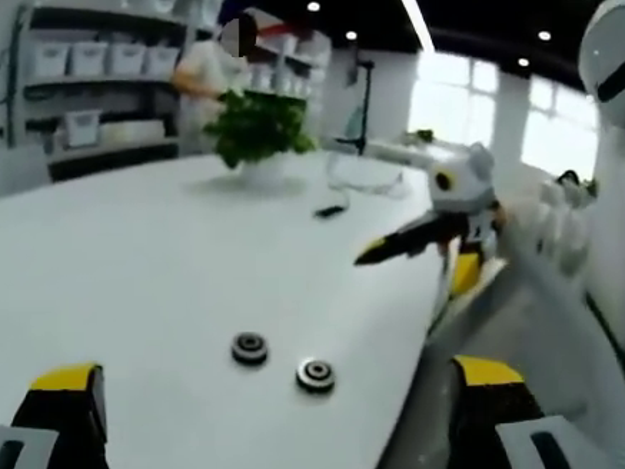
Depth reading at point 52,73 in meters? No need to be exact.
Answer: Around 1.2 metres
What's the depth of point 384,319 in this frame in meters? No need to be exact.
Answer: Around 0.4 metres
quick q: point 105,119 under 3.8 metres from the cam? Reply YES or NO.
Answer: YES
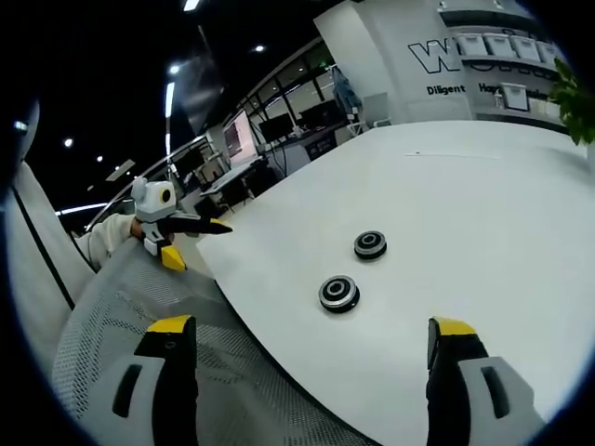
Depth reading at point 367,284 in meters? No need to be exact.
Answer: Around 0.2 metres
What's the depth of point 382,81 in this frame in meters? No need to be exact.
Answer: Around 1.8 metres
quick q: point 348,201 under 0.84 metres from the cam? Reply YES or NO.
Answer: YES
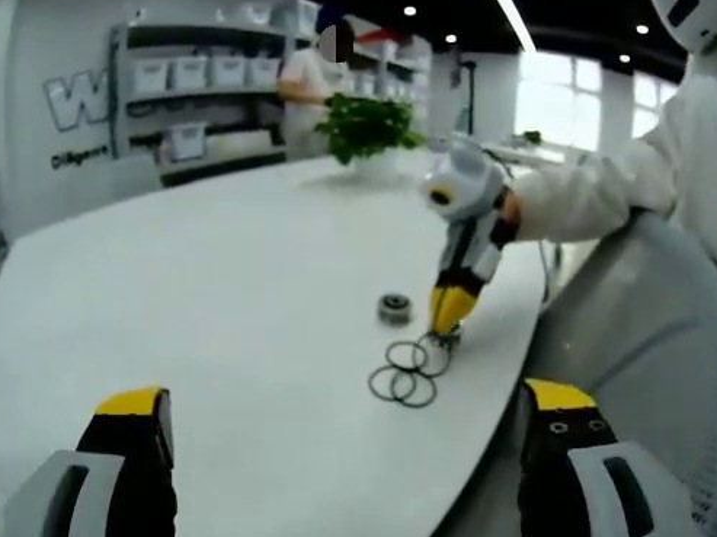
Depth reading at point 306,29 in meters? No need to be exact.
Answer: Around 2.2 metres
What's the depth of point 551,390 in this frame in meters? No need to be exact.
Answer: Around 0.1 metres
quick q: point 156,299 under 0.7 metres from the cam? Reply YES or NO.
Answer: YES
